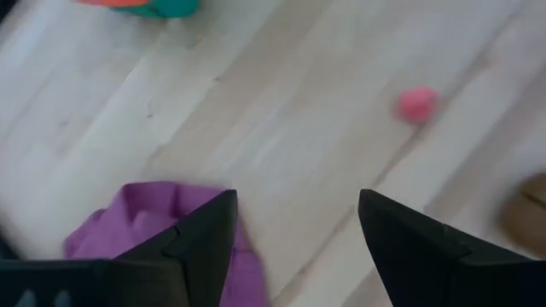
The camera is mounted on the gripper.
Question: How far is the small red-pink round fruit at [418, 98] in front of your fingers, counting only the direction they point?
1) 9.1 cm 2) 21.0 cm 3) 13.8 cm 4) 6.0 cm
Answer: 3) 13.8 cm

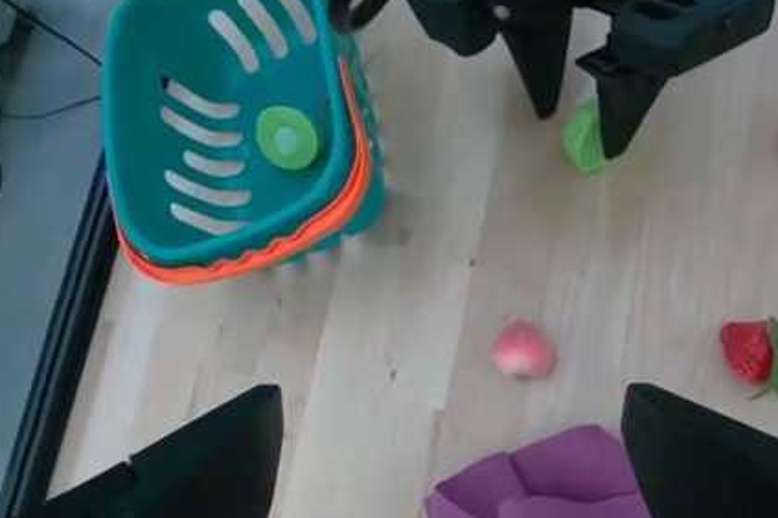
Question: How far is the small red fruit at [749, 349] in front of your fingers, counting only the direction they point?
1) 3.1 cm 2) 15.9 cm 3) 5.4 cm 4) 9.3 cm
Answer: 2) 15.9 cm

